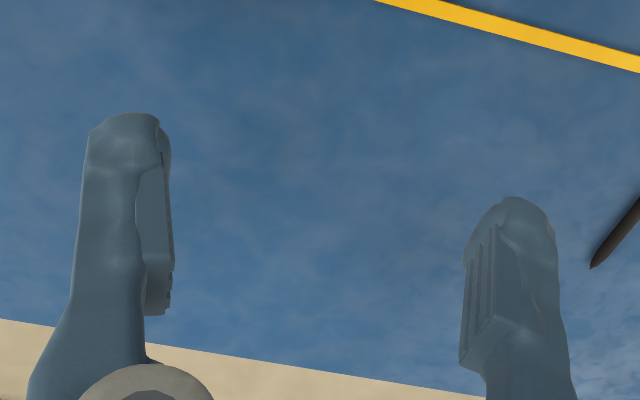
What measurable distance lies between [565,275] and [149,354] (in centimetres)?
171.7

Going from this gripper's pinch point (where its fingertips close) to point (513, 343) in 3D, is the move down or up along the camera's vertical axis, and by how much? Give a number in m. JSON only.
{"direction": "down", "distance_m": 0.027}

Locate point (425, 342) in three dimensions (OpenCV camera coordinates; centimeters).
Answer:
(12.6, 17.0, 61.3)

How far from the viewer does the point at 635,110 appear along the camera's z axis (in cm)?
42.4

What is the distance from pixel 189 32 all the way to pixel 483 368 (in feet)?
1.16

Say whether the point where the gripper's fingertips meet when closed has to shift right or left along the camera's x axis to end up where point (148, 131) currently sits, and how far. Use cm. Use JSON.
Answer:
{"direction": "left", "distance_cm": 3.6}

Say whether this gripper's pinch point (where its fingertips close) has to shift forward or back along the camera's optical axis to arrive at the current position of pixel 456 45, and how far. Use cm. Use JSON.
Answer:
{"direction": "forward", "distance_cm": 26.9}

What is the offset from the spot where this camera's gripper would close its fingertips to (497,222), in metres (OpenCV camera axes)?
(0.038, 0.007, -0.007)

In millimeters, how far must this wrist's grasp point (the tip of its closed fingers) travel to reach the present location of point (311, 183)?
350

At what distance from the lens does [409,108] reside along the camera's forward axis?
1.394ft

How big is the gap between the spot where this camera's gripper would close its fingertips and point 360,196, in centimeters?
36.0

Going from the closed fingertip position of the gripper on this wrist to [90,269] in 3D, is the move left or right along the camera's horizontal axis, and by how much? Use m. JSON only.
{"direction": "left", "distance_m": 0.037}

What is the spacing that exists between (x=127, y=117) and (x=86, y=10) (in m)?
0.33

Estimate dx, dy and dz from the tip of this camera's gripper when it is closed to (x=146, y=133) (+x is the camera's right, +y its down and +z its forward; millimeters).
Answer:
(-36, -11, -21)

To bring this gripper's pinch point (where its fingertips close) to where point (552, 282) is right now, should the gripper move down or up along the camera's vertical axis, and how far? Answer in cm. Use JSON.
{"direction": "down", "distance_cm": 1.9}

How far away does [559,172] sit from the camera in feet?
1.51

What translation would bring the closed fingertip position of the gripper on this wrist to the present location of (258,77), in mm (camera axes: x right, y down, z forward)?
(-51, -96, 287)

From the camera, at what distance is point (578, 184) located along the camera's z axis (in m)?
0.47

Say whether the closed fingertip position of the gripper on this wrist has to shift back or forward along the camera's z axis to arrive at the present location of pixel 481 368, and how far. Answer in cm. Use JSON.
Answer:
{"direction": "back", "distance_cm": 2.3}

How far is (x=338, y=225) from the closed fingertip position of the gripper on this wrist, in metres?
0.38
